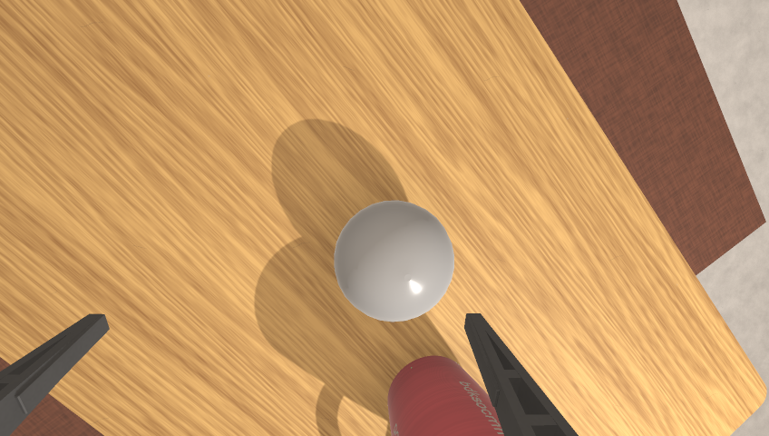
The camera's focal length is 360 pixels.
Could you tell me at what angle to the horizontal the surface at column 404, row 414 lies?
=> 85 deg
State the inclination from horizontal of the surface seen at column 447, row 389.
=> 86 deg
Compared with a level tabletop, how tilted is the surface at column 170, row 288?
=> 0 deg
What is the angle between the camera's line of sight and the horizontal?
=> 77 deg
